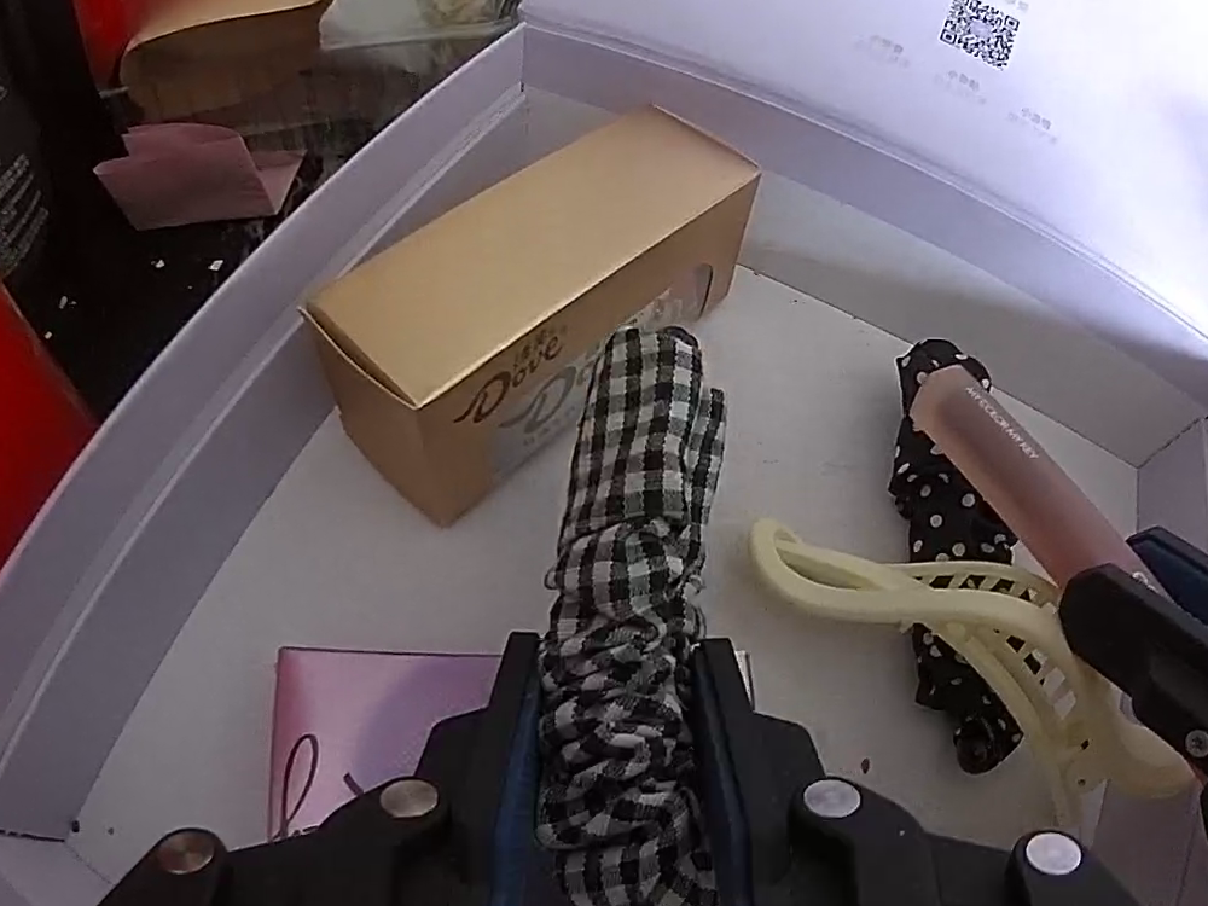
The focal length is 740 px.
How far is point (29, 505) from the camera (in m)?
0.10
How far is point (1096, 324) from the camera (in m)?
0.16
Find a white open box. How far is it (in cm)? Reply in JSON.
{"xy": [10, 615], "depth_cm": 8.9}
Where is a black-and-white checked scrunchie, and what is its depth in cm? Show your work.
Pixel: (628, 567)
Edges: (544, 633), (703, 635)
Size in pixels = √((703 − 544)² + (635 − 633)²) = 159 px
Actual size ≈ 2.5 cm
Depth = focal length × actual size ÷ size in pixels = 740 × 2.5 ÷ 159 = 11.6 cm
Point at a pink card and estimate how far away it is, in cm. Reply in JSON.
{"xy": [360, 724], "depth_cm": 11.9}
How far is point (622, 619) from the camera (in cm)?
10.8
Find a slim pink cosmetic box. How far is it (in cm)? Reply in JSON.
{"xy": [1027, 470], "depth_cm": 12.8}
